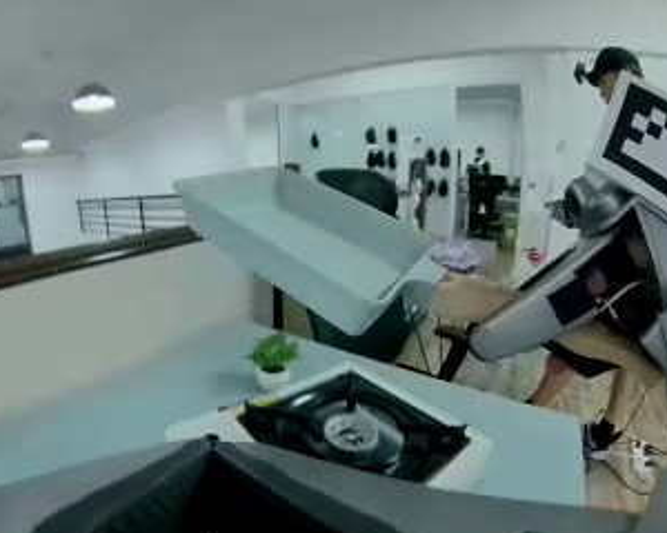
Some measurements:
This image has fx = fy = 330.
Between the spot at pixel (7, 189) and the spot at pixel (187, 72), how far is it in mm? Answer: 4623 millimetres.
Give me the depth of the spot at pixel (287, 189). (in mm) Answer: 389 millimetres.
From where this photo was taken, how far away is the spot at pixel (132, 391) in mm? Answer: 540 millimetres.
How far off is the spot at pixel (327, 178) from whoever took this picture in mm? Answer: 1031 millimetres.
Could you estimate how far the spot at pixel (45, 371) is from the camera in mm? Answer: 439 millimetres.
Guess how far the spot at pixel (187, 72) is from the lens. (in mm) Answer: 3753 millimetres.
